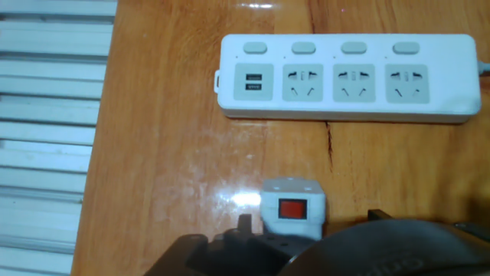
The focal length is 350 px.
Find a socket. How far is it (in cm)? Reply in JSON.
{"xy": [354, 76], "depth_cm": 28.9}
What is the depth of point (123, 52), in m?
0.351
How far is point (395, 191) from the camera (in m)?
0.296
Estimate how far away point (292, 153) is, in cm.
31.1
